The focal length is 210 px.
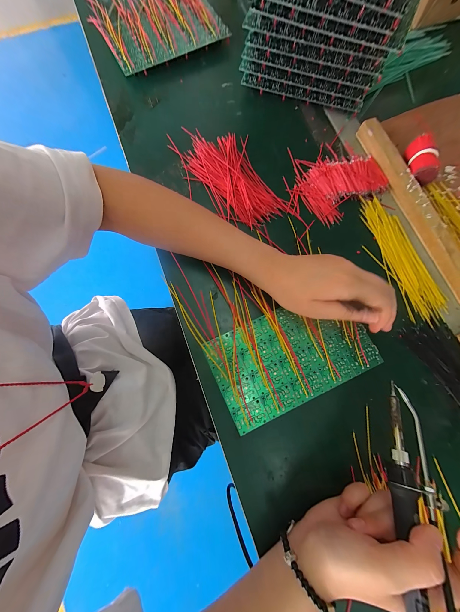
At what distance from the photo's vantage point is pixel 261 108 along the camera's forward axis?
32.5 cm

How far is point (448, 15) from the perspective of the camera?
1.169 ft

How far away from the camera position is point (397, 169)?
275mm

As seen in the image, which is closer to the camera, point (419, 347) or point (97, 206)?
point (97, 206)

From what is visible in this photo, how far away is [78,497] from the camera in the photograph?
20.5 cm

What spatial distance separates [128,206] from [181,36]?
13.13 inches

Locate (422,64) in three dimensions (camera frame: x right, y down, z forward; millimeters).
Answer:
(316, -397, 348)

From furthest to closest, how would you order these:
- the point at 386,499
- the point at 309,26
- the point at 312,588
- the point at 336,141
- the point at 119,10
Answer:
the point at 119,10 > the point at 336,141 > the point at 309,26 > the point at 386,499 > the point at 312,588

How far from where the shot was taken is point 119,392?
312 mm

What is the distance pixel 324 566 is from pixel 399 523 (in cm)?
6.7

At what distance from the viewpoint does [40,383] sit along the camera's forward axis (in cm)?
20.0

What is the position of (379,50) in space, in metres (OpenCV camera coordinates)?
(0.167, -0.287, 0.238)

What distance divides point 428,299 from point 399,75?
372mm

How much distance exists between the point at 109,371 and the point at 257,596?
293 mm

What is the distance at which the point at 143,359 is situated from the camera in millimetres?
369

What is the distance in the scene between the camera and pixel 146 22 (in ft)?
1.107

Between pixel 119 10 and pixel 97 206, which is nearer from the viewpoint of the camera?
pixel 97 206

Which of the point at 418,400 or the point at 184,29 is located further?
the point at 184,29

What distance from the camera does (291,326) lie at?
0.243 metres

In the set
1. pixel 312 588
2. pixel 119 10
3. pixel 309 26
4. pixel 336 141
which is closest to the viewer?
pixel 312 588

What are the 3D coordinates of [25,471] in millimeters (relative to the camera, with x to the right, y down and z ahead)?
(-151, 122, 157)

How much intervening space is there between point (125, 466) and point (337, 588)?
26.4 centimetres

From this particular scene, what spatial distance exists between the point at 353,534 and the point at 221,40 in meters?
0.624
